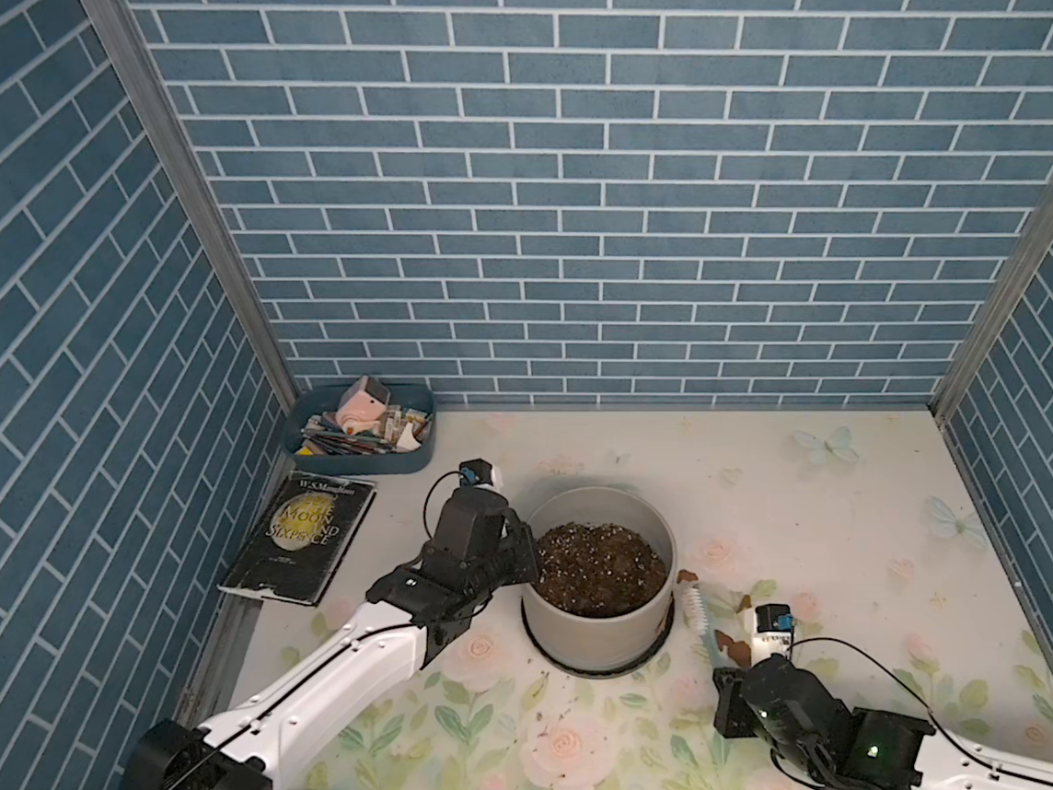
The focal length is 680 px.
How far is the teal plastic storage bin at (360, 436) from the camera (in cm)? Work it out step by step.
Opposite edges: (360, 399), (360, 472)
Physical span ≈ 12.5 cm
Span in the image = 472 - 399 = 73 px
Distance from the camera = focal length * physical span / span in the image = 680 * 12.5 / 73 = 116.4 cm
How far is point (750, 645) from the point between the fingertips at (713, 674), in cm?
10.3
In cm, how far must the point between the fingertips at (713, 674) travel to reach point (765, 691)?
20.9
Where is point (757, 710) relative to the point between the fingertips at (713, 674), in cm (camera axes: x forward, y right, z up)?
-21.0, 0.4, 3.1
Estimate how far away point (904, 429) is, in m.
1.224
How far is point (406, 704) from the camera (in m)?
0.893
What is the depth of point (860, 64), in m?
0.826
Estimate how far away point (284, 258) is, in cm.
103.1
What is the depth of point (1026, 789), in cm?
51.6
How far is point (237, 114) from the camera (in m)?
0.872
